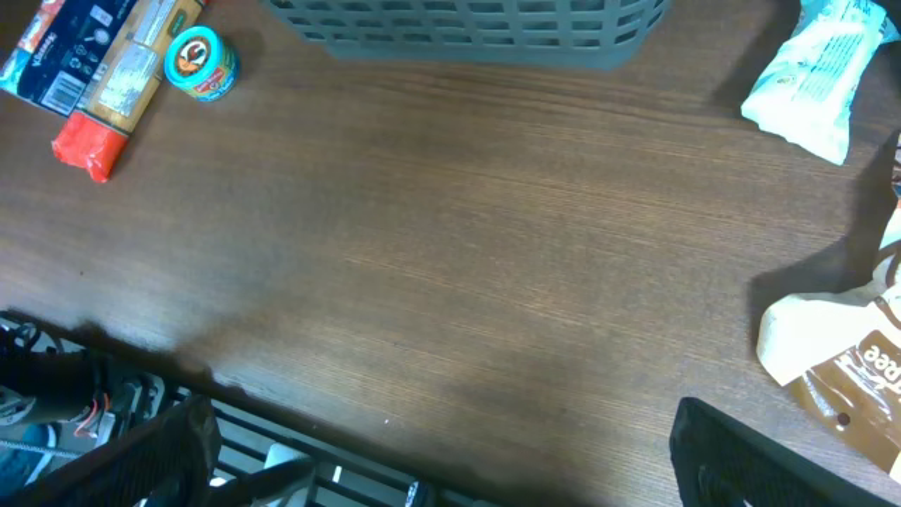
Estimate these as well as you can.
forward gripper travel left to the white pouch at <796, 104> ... 10 in
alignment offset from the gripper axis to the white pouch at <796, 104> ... 9 in right; 1 in up
